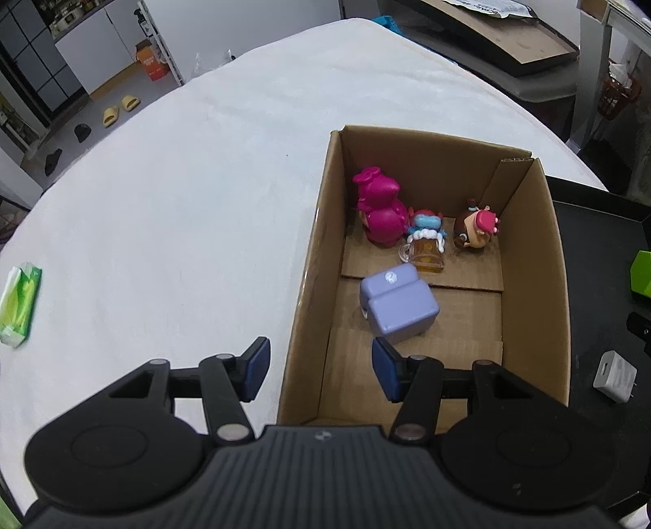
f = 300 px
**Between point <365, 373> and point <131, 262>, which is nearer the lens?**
point <365, 373>

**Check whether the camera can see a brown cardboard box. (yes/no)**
yes

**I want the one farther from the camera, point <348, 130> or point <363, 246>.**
point <363, 246>

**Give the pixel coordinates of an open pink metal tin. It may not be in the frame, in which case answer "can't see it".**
can't see it

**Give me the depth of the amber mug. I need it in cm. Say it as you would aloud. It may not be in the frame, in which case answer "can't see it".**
twenty-two centimetres

